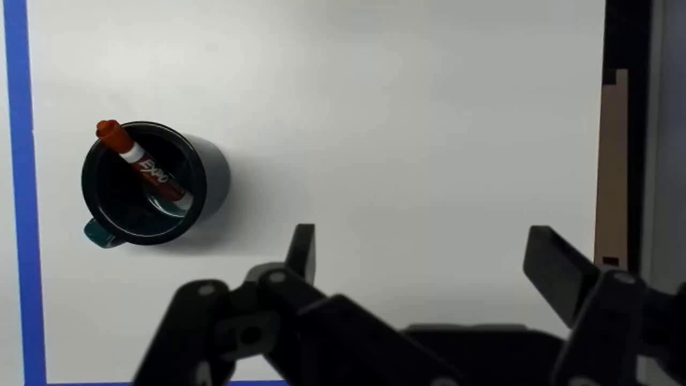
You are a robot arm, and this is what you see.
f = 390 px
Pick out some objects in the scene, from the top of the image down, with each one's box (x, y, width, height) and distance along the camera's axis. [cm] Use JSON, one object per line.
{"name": "orange Expo marker", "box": [96, 120, 97, 90], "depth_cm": 30.5}
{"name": "dark green mug", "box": [81, 121, 149, 127], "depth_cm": 35.5}

